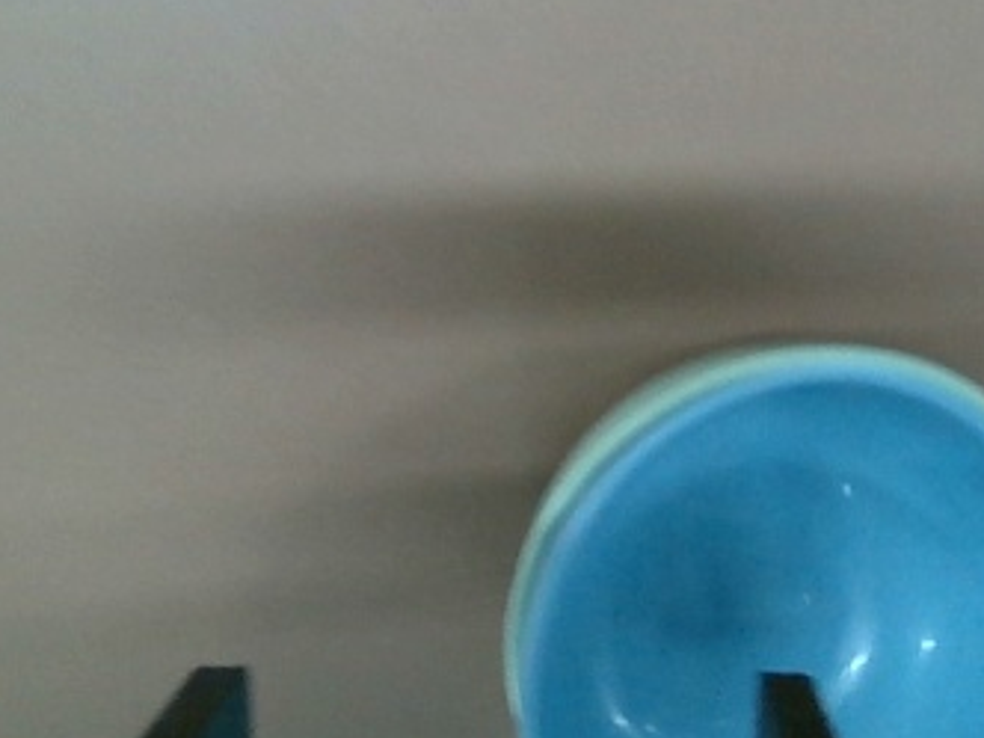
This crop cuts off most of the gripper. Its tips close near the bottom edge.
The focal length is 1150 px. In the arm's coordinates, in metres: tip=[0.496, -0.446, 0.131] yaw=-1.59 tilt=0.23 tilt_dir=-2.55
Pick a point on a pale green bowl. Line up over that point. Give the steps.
Pale green bowl: pixel (532, 555)
Where the gripper would land: (462, 385)
Offset right in the image ≈ 0.012 m
Offset up in the image ≈ -0.024 m
Image right, in the arm's axes = (cos(yaw), sin(yaw)) = (cos(-1.59), sin(-1.59)) = (-0.019, -1.000)
Image up, in the arm's axes = (-sin(yaw), cos(yaw)) = (1.000, -0.019)
Move = offset right × image right + offset up × image up = 0.012 × (-0.019, -1.000) + (-0.024) × (1.000, -0.019) = (-0.024, -0.012) m
New position = tip + move = (0.496, -0.446) + (-0.024, -0.012) = (0.472, -0.458) m
Distance to move = √((-0.024)² + (-0.012)²) = 0.027 m
Already lined up (within 0.02 m)? 0.027 ≥ 0.02, so no
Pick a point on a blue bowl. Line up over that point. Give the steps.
Blue bowl: pixel (804, 600)
Where the gripper would land: (462, 385)
Offset right in the image ≈ 0.083 m
Offset up in the image ≈ -0.053 m
Image right, in the arm's axes = (cos(yaw), sin(yaw)) = (cos(-1.59), sin(-1.59)) = (-0.019, -1.000)
Image up, in the arm's axes = (-sin(yaw), cos(yaw)) = (1.000, -0.019)
Move = offset right × image right + offset up × image up = 0.083 × (-0.019, -1.000) + (-0.053) × (1.000, -0.019) = (-0.055, -0.082) m
New position = tip + move = (0.496, -0.446) + (-0.055, -0.082) = (0.441, -0.528) m
Distance to move = √((-0.055)² + (-0.082)²) = 0.099 m
Already lined up (within 0.02 m)? 0.099 ≥ 0.02, so no
